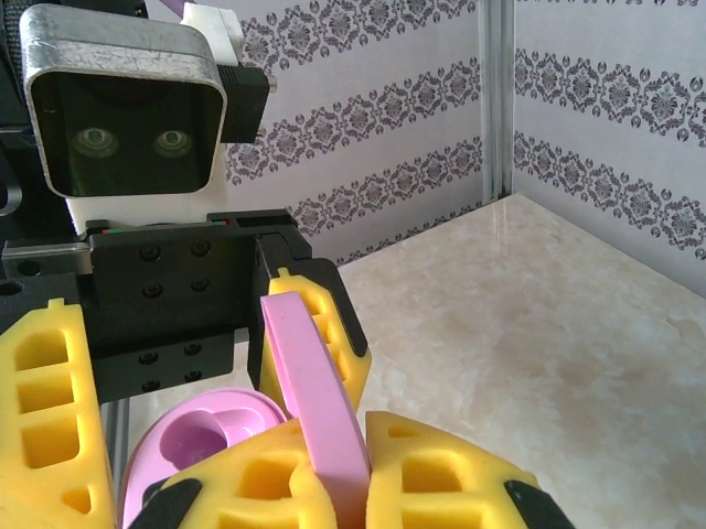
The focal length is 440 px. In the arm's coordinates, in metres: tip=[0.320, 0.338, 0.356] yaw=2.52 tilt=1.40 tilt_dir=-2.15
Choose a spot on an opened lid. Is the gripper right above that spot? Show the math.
Opened lid: pixel (314, 397)
Where the gripper would land: (356, 432)
Gap right in the picture ≈ -0.002 m
Gap up in the picture ≈ -0.009 m (as if seen from straight overhead; perspective puts the point's pixel above the landing spot)
Picture right, in the arm's axes = (cos(yaw), sin(yaw)) = (cos(2.52), sin(2.52)) = (-0.813, 0.582)
Picture up, in the arm's axes = (-sin(yaw), cos(yaw)) = (-0.582, -0.813)
Move = gap right · picture right + gap up · picture up = -0.002 · (-0.813, 0.582) + (-0.009) · (-0.582, -0.813) = (0.007, 0.006) m
Goal = tip + move = (0.320, 0.338) + (0.007, 0.006) = (0.327, 0.344) m
Length of the move = √(0.007² + 0.006²) = 0.009 m
Lined up (within 0.02 m)? 0.009 < 0.02, so yes
